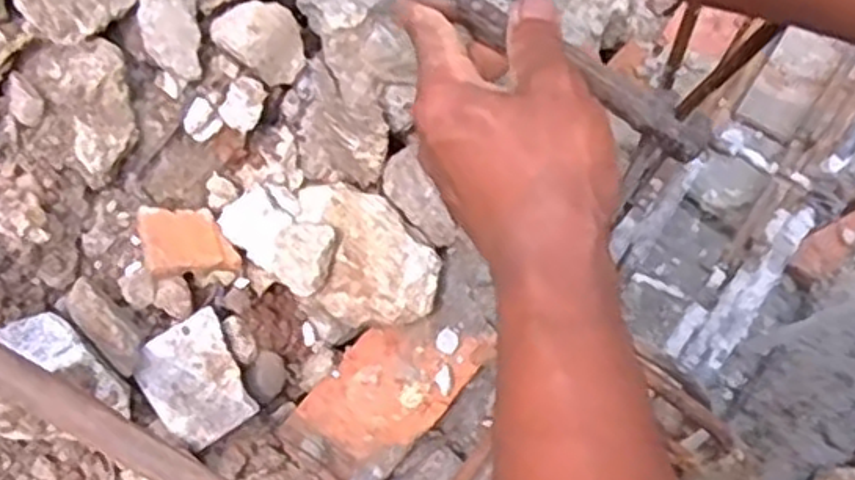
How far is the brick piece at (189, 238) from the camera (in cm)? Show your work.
Edge pixels: (142, 255), (240, 255)
True size ≈ 6.3 cm
Size in the image = 240 - 142 = 98 px
Focal length ≈ 900 px
Depth = focal length × true size / size in the image = 900 × 6.3 / 98 = 57.9 cm
